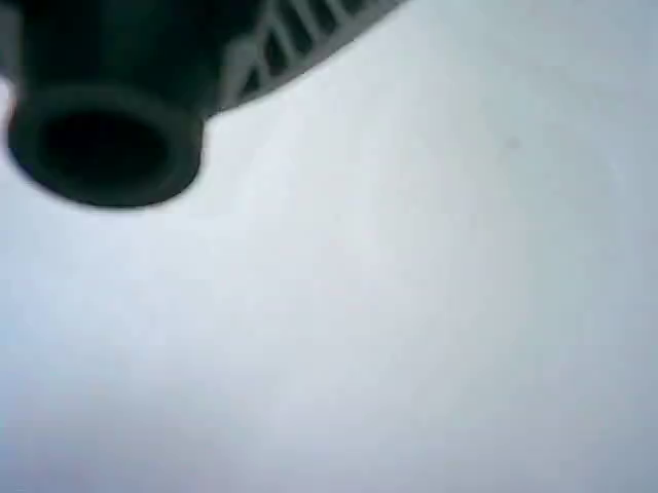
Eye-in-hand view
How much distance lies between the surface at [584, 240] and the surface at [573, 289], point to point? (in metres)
0.021 metres.
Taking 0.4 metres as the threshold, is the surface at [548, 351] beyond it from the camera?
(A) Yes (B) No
(B) No
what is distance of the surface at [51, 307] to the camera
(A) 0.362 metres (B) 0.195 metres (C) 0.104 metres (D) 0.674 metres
(B) 0.195 metres
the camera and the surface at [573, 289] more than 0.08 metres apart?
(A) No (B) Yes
(B) Yes
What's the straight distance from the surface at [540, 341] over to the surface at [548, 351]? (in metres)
0.007 metres.
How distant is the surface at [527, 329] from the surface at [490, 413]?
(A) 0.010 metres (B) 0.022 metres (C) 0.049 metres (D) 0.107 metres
(C) 0.049 metres
